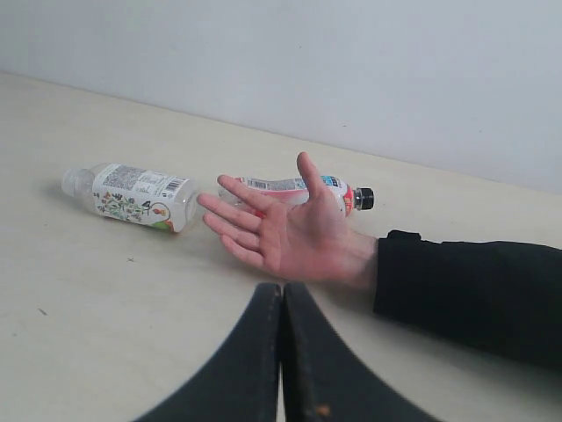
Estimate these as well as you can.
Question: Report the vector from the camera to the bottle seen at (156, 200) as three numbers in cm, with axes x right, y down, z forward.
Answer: (-15.1, 0.8, 53.3)

